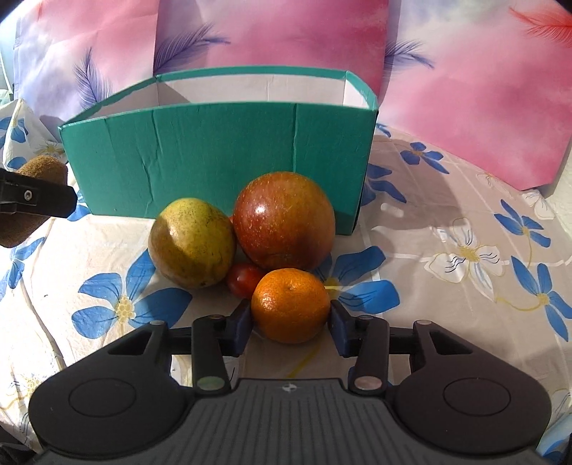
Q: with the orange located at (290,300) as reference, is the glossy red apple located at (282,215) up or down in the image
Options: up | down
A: up
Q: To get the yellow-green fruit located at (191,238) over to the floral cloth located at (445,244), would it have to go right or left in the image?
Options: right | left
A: right
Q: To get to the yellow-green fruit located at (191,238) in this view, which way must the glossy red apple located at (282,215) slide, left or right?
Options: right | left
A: left
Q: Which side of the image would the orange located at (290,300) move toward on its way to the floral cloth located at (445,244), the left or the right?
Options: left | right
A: right
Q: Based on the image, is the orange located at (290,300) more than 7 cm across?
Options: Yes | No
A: No
